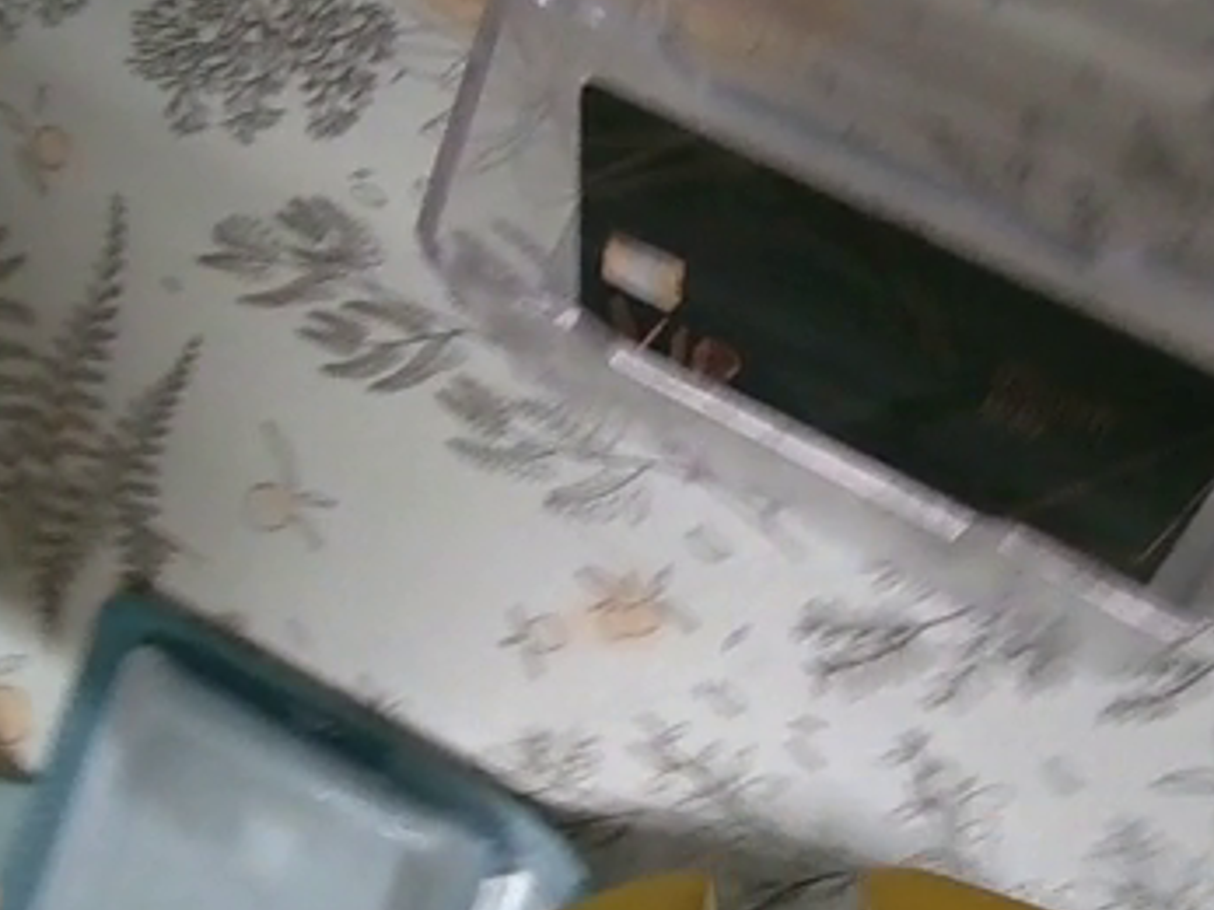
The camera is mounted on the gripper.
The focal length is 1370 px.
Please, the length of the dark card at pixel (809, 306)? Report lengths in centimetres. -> about 8.3 centimetres
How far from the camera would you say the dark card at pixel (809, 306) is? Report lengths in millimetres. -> about 165 millimetres
